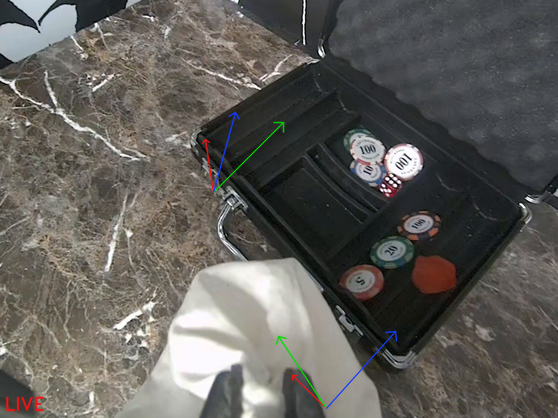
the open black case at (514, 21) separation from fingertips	14.3 in.
